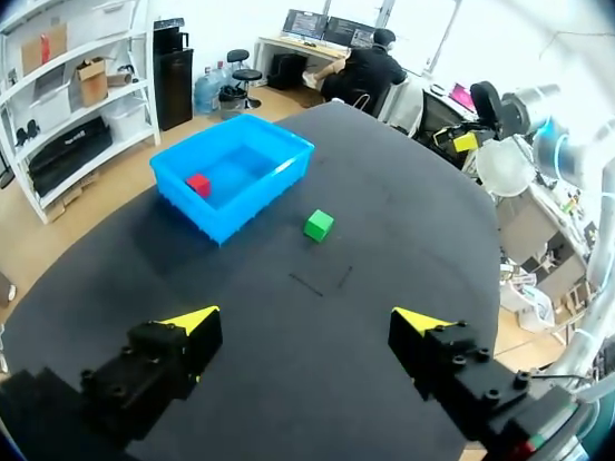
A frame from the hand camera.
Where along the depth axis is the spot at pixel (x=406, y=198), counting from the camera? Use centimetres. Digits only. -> 48.1
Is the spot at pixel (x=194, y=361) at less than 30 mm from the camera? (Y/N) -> N
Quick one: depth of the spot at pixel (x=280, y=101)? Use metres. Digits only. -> 2.337
